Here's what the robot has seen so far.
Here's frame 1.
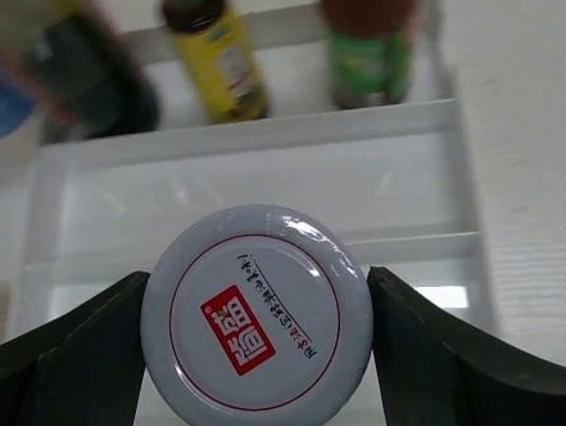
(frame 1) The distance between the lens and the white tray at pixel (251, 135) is 12.9 inches.
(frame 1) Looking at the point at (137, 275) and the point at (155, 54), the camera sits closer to the point at (137, 275).
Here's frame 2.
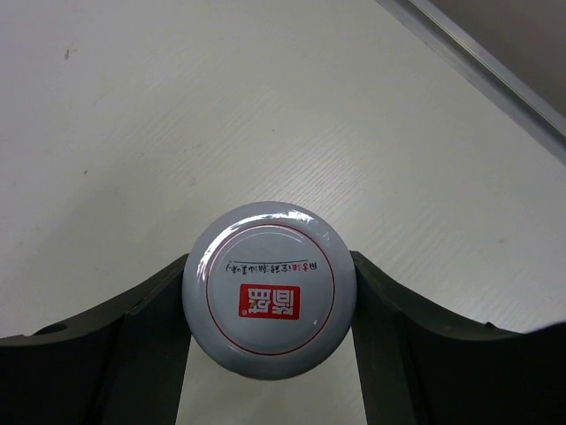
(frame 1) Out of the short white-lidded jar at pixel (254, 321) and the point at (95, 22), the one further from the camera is the point at (95, 22).
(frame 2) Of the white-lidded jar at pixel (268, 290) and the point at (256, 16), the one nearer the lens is the white-lidded jar at pixel (268, 290).
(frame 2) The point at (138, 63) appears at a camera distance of 9.5 inches.
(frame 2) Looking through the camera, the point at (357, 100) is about 9.2 inches away.
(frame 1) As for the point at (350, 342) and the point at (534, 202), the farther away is the point at (534, 202).
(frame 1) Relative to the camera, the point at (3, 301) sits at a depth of 12.1 inches.
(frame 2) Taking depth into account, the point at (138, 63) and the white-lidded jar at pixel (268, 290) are 8.2 inches apart.
